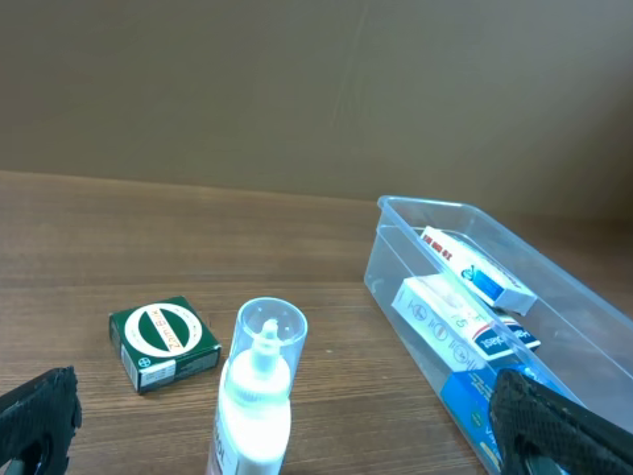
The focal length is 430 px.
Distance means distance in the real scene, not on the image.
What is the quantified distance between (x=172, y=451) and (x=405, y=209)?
12.62 inches

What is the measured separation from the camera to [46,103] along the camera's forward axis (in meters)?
0.489

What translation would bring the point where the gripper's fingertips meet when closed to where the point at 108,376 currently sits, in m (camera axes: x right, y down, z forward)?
(-0.141, 0.066, 0.200)

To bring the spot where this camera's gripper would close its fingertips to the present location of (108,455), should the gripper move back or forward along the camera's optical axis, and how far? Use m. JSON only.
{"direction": "forward", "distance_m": 0.151}

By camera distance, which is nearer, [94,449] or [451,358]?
[94,449]

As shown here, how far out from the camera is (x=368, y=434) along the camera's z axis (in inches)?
12.25

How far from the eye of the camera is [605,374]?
1.141 ft

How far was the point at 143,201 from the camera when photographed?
0.530 m

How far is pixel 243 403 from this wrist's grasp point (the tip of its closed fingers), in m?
0.094

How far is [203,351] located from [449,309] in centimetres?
19.4

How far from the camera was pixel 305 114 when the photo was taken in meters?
0.600

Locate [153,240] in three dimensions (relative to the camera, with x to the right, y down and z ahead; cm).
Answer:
(-17.9, 0.4, 45.9)

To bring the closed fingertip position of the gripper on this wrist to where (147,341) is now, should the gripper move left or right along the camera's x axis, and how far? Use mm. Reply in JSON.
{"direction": "left", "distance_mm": 114}

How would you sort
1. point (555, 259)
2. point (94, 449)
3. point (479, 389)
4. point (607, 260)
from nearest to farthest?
point (94, 449)
point (479, 389)
point (555, 259)
point (607, 260)

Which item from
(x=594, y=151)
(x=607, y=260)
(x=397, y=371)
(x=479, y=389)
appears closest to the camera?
(x=479, y=389)

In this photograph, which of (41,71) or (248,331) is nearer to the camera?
(248,331)

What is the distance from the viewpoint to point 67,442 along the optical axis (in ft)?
0.289

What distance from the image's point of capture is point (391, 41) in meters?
0.581

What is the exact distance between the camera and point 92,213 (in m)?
0.477

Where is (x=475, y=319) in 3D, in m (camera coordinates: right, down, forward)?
(0.119, 0.062, 0.332)

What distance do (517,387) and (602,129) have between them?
86.5cm

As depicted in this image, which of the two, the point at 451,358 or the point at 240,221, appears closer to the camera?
the point at 451,358

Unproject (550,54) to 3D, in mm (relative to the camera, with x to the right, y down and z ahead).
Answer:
(352, -276, 668)

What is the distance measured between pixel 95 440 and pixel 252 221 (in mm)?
341

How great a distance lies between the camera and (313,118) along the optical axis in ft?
1.991

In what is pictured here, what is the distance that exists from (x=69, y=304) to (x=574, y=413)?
37.0 cm

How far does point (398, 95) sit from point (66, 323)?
20.35 inches
